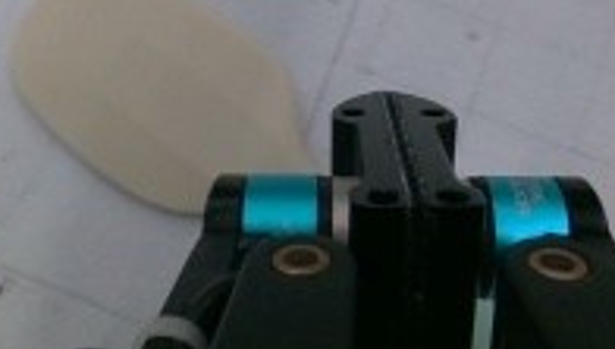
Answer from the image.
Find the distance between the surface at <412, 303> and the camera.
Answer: 7.7 centimetres, roughly.
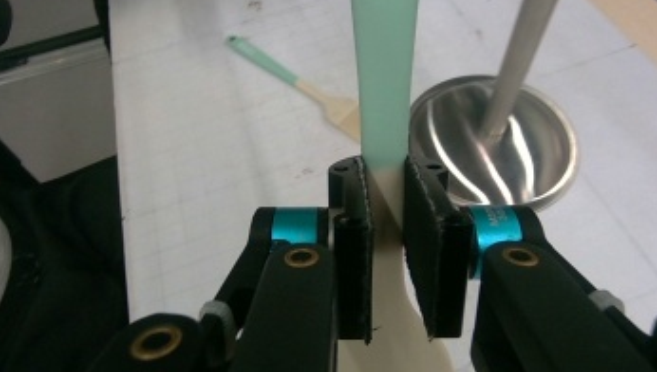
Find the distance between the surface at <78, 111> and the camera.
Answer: 127.6 centimetres, roughly.
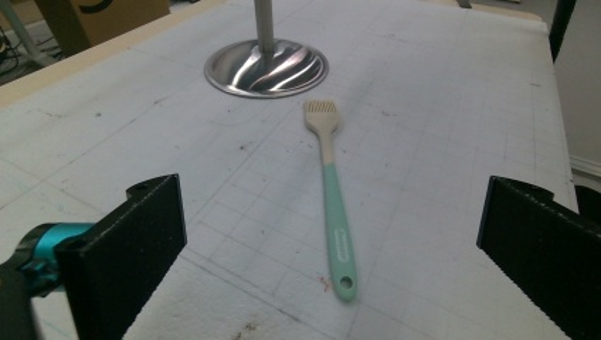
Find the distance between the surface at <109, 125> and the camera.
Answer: 28.8 centimetres, roughly.
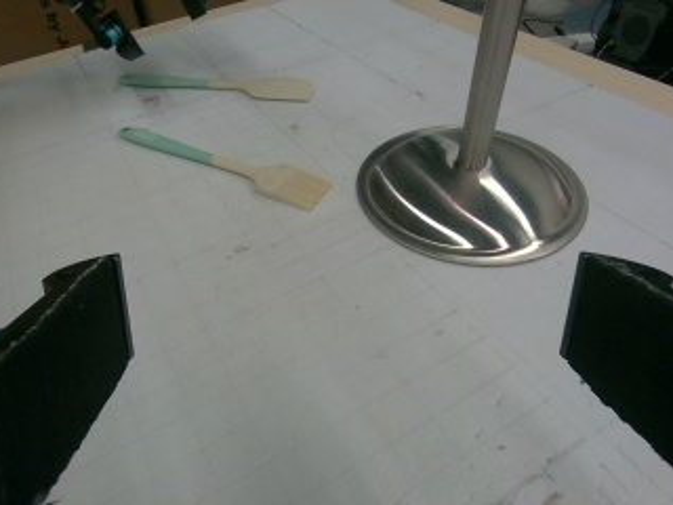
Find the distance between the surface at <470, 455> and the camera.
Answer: 19.6 centimetres, roughly.
